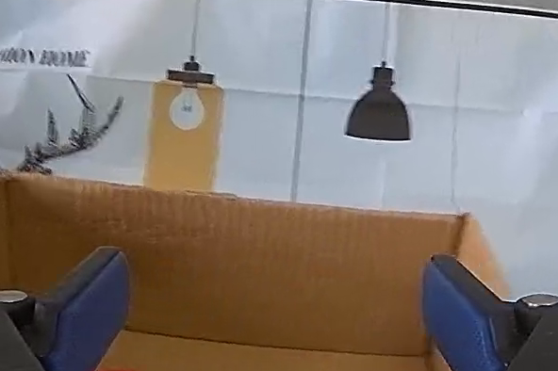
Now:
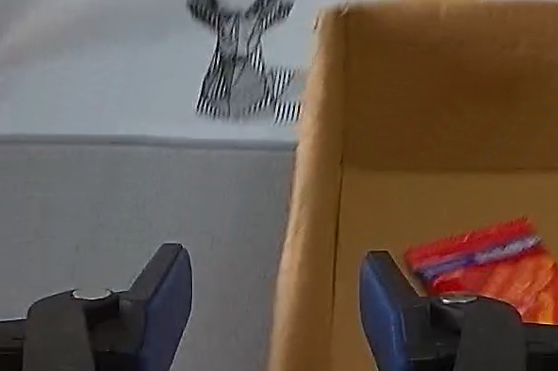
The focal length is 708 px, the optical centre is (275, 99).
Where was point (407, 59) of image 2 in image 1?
[53, 226]
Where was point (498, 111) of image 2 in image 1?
[132, 280]
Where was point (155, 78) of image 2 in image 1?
out of view
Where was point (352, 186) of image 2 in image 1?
hidden
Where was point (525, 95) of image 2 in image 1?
[153, 269]
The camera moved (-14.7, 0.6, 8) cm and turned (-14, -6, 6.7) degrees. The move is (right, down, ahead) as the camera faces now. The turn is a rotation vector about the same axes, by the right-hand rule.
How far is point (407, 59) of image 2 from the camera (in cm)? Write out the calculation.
Match in image 1: (53, 226)
Lens distortion: too large to triangulate
Estimated depth ≈ 33.3 cm
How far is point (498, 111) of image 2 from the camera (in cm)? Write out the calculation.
Match in image 1: (132, 280)
Lens distortion: too large to triangulate
Estimated depth ≈ 34.5 cm
